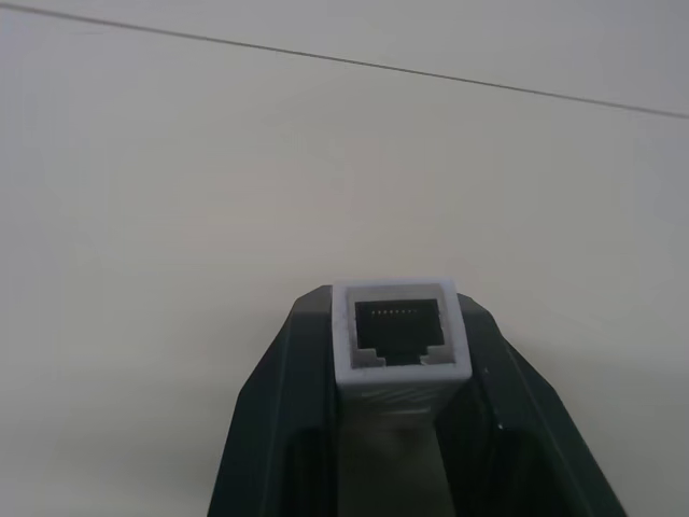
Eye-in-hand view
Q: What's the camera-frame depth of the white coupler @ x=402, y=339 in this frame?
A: 7.0 centimeters
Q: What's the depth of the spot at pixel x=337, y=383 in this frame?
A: 6.4 centimeters
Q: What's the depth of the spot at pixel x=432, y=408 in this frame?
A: 7.5 centimeters
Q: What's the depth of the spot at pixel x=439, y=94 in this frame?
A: 16.0 centimeters
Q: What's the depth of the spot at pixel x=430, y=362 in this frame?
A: 6.6 centimeters
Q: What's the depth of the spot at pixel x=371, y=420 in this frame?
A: 7.9 centimeters
